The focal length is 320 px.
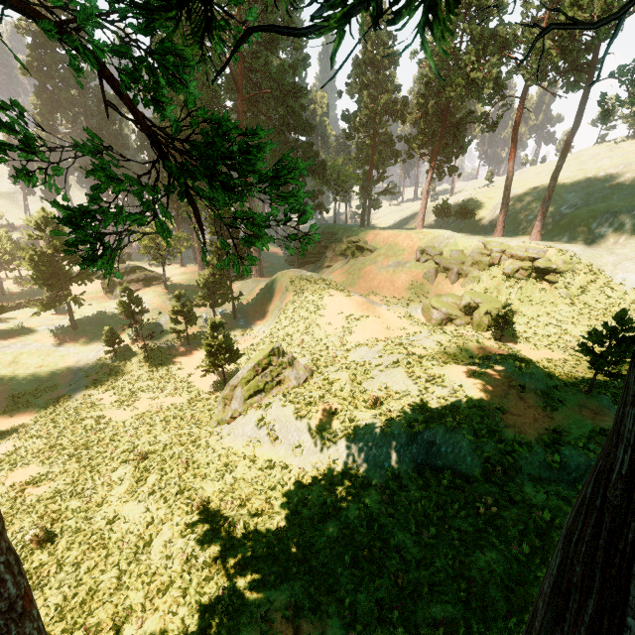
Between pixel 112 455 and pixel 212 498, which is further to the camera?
pixel 112 455

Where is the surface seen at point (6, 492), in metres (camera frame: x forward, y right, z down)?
(15.99, -15.67, 8.82)

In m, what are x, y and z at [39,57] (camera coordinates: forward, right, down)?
(64.12, -56.21, -52.60)

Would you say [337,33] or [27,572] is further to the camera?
[27,572]

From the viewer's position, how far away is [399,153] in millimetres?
51156

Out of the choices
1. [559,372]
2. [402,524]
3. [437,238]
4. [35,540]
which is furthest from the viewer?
[437,238]

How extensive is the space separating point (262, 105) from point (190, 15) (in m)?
60.0

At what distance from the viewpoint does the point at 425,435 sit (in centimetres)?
1235

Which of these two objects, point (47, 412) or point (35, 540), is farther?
point (47, 412)

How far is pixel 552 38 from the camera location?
31328 mm

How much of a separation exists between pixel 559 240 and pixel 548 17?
79.6 feet

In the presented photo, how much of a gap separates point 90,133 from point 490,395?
1535cm

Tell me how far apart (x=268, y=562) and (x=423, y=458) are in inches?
254

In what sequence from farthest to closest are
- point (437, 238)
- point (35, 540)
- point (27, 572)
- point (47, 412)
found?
point (437, 238)
point (47, 412)
point (35, 540)
point (27, 572)

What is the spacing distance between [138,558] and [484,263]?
3587cm

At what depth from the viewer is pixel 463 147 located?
4244 cm

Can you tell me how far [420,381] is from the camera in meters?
15.9

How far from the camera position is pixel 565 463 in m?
10.5

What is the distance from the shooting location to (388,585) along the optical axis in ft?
28.6

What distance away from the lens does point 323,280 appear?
125 feet

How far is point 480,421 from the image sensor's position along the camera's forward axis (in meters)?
12.6

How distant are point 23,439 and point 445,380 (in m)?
26.6

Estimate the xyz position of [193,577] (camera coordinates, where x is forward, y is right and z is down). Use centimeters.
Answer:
(979, -381, 803)
